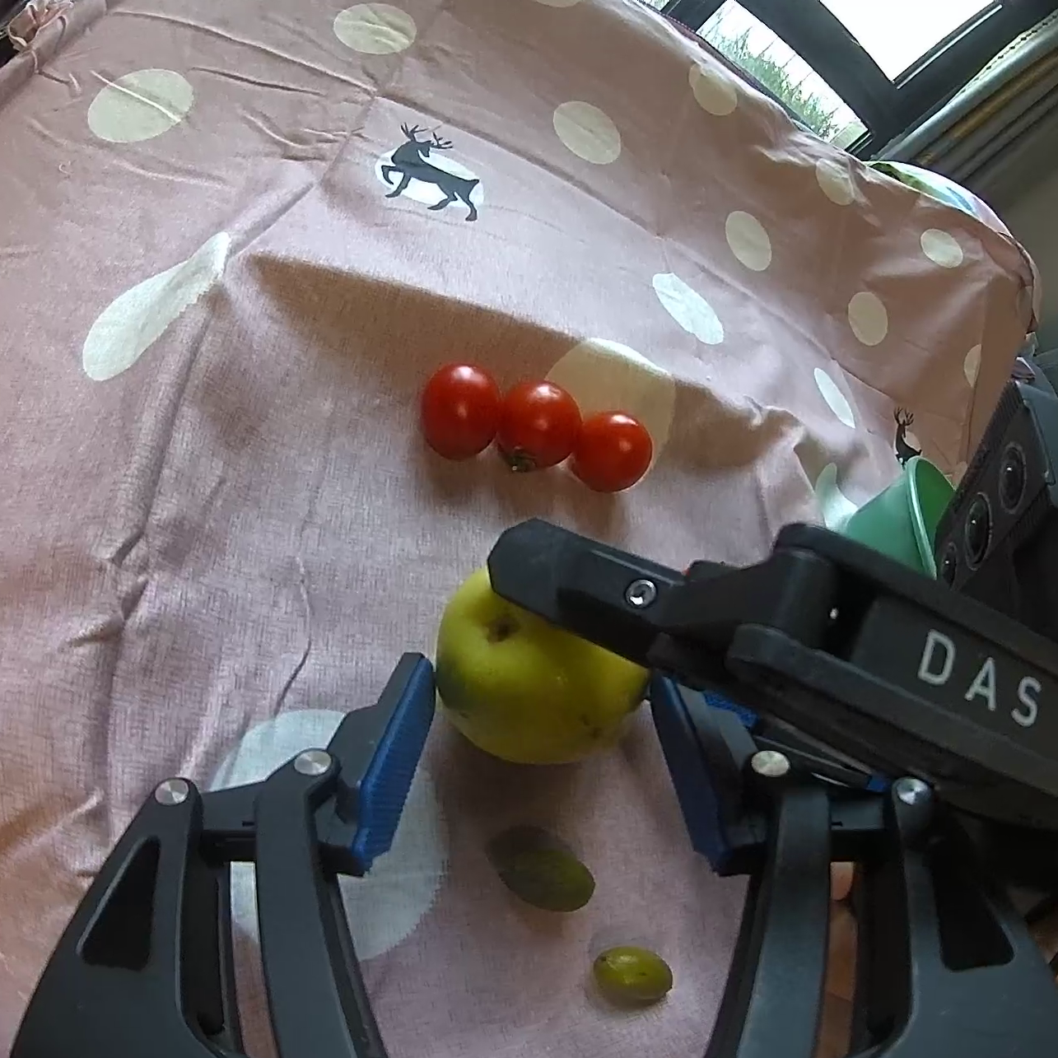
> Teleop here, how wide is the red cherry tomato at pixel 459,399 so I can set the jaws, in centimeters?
2.6 cm
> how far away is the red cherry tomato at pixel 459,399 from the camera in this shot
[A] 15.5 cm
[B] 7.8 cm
A
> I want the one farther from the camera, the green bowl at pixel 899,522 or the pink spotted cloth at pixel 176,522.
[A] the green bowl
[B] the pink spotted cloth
A
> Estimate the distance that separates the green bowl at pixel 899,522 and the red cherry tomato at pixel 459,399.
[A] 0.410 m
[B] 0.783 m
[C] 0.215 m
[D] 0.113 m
C
